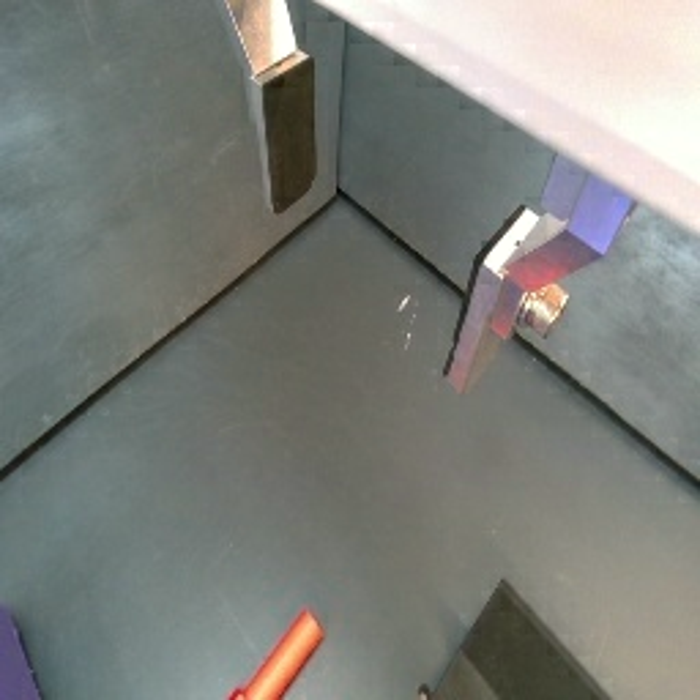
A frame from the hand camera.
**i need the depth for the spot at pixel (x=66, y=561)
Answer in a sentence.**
The camera is separated from the spot at pixel (x=66, y=561) by 26.9 cm.

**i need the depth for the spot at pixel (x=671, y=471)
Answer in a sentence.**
The camera is separated from the spot at pixel (x=671, y=471) by 29.4 cm.

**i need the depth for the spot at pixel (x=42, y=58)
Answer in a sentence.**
The camera is separated from the spot at pixel (x=42, y=58) by 29.7 cm.

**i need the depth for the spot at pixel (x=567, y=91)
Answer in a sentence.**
The camera is separated from the spot at pixel (x=567, y=91) by 6.4 cm.

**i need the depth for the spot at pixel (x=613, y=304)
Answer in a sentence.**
The camera is separated from the spot at pixel (x=613, y=304) by 30.9 cm.

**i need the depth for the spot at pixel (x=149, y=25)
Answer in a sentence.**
The camera is separated from the spot at pixel (x=149, y=25) by 32.8 cm.

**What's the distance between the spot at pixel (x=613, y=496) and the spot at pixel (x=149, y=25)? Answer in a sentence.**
From the spot at pixel (x=613, y=496) to the spot at pixel (x=149, y=25) it is 42.6 cm.

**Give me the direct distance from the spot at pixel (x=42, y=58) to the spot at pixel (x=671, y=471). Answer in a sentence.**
In the real scene, the spot at pixel (x=42, y=58) and the spot at pixel (x=671, y=471) are separated by 48.9 cm, point to point.

